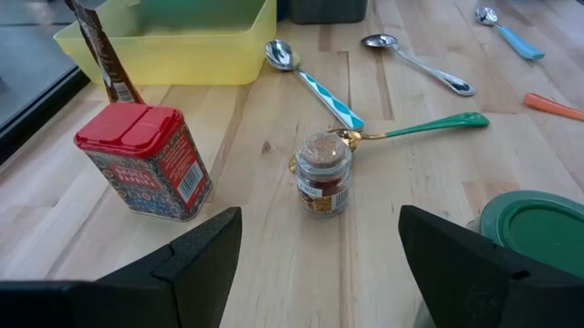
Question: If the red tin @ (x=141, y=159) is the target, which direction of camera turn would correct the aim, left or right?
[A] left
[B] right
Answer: [A]

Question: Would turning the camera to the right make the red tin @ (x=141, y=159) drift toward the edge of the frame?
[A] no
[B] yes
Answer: [B]

